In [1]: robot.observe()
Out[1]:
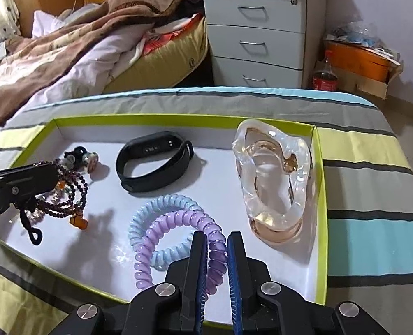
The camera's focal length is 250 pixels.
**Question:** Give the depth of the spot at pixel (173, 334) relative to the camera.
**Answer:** 6.2 cm

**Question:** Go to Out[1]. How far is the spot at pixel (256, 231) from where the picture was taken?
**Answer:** 15.3 cm

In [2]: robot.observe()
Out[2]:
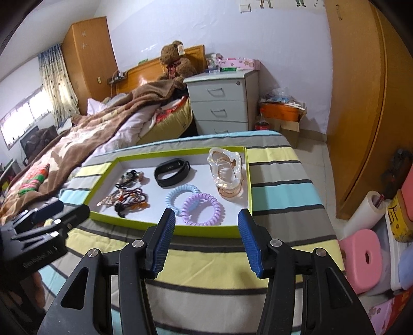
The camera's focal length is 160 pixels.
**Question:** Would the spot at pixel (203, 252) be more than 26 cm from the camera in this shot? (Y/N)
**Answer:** N

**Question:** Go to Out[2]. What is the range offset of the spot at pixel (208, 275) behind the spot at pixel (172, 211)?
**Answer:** 3.7 cm

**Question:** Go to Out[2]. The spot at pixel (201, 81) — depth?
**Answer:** 86.7 cm

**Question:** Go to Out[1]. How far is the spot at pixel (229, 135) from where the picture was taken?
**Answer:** 21.4 cm

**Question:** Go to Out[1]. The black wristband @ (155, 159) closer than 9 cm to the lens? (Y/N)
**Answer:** N

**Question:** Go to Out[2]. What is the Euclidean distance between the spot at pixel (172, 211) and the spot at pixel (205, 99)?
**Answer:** 97.1 cm

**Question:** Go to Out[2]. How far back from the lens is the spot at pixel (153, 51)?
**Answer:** 131.6 cm

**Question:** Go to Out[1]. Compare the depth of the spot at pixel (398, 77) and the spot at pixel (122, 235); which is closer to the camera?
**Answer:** the spot at pixel (122, 235)

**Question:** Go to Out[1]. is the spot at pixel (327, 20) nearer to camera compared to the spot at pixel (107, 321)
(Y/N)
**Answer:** N

